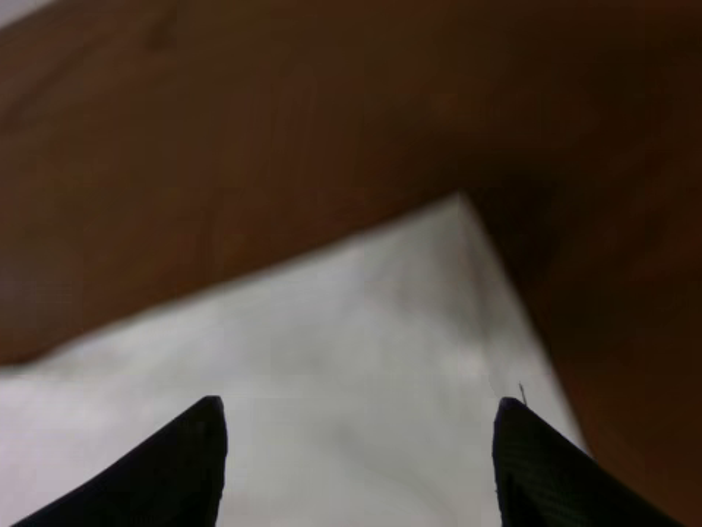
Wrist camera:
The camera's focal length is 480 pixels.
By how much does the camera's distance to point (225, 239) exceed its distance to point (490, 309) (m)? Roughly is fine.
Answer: 0.05 meters.
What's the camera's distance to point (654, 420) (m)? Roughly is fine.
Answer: 0.18 meters.
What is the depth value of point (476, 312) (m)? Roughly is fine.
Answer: 0.21 meters.
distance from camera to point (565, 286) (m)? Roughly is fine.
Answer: 0.21 meters.
